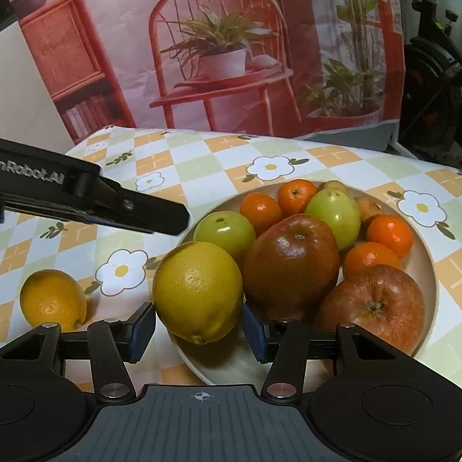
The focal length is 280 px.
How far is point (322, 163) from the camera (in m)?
0.301
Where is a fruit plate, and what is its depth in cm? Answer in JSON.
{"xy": [227, 361], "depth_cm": 16.3}
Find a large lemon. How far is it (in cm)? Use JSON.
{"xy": [198, 286], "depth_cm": 13.2}
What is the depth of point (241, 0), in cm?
57.4
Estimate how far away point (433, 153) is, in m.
0.832
